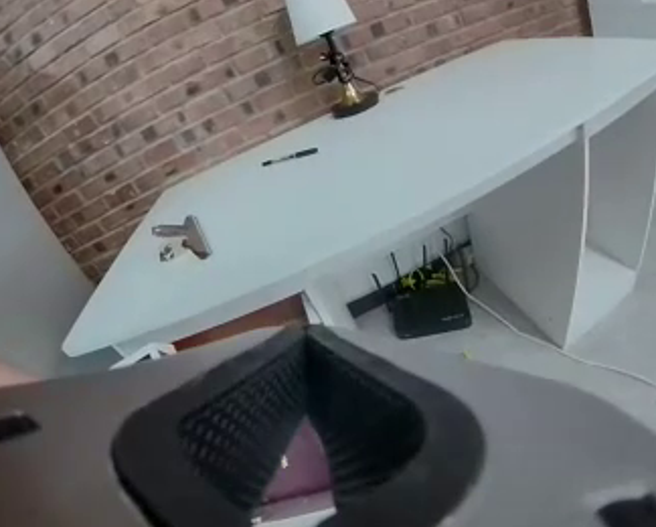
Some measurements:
the router at pixel (x=426, y=307) vs pixel (x=167, y=313) closest	Pixel (x=167, y=313).
the table lamp at pixel (x=322, y=17) z distance from camera	20.3 inches.
the black pen at pixel (x=290, y=157) camera depth	23.6 inches.
